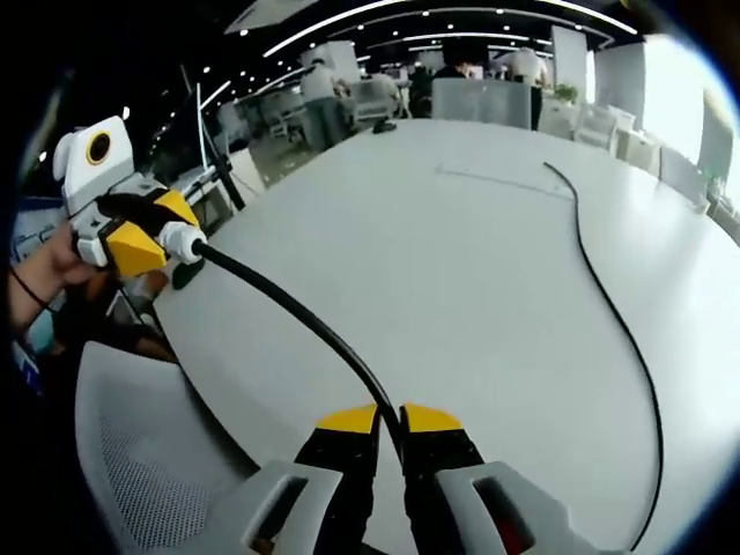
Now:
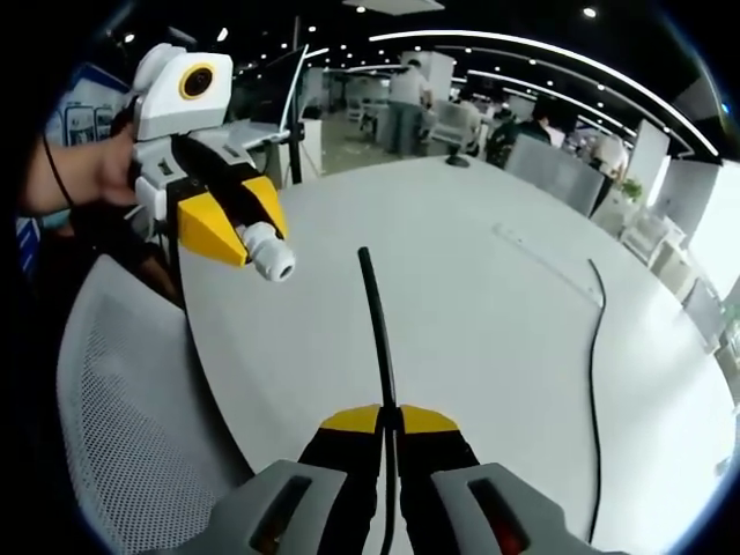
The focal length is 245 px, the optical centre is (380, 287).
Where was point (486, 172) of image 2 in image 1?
[414, 126]
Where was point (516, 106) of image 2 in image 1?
[428, 61]
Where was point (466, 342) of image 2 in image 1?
[443, 278]
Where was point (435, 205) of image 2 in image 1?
[372, 172]
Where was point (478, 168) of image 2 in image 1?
[405, 125]
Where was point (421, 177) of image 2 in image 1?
[353, 155]
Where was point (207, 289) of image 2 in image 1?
[190, 335]
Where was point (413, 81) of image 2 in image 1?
[322, 77]
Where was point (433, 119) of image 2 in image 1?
[352, 103]
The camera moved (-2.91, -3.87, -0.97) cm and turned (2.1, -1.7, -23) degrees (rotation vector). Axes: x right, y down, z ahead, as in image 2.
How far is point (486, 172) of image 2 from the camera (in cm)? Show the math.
In image 1: (414, 126)
Lens distortion: too large to triangulate
Depth by eye ≈ 82.9 cm
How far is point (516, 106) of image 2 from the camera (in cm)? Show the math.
In image 1: (428, 61)
Lens distortion: too large to triangulate
Depth by eye ≈ 275.1 cm
